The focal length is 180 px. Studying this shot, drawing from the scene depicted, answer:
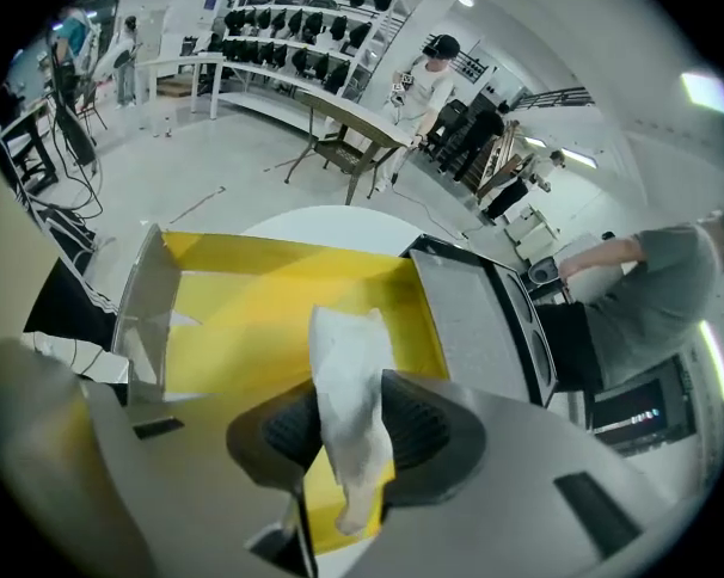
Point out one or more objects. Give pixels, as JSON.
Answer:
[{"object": "open yellow box", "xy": [263, 306]}, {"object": "crumpled white paper", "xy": [348, 401]}]

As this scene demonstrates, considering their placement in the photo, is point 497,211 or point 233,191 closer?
point 233,191

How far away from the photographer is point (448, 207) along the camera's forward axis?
2159mm

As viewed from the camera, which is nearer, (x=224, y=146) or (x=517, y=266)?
(x=224, y=146)

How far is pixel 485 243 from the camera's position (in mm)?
2302

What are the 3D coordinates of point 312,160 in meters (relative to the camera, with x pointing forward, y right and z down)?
(1.470, -0.476, -1.241)

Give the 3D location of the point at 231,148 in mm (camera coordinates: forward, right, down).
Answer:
(1075, -1120, -1200)

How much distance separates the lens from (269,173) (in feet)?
3.778

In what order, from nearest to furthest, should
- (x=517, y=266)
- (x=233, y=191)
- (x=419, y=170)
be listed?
(x=233, y=191) < (x=419, y=170) < (x=517, y=266)

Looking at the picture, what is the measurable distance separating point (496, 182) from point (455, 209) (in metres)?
1.996

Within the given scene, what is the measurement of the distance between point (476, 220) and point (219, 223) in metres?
2.782

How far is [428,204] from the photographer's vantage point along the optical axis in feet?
7.150

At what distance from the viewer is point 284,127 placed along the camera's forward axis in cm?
158.6

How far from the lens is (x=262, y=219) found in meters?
0.973

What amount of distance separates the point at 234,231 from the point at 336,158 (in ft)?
2.601

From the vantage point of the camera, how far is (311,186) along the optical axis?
128.5cm

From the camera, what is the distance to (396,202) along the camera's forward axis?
1779mm

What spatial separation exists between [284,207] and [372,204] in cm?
80.1
